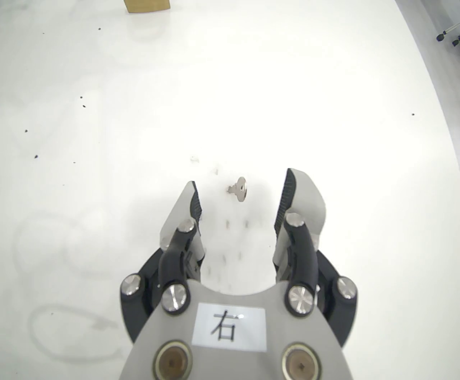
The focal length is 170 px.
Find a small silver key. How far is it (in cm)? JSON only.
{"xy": [240, 189], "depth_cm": 15.6}
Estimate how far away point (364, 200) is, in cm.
17.8
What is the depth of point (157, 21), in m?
0.175
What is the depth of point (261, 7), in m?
0.194
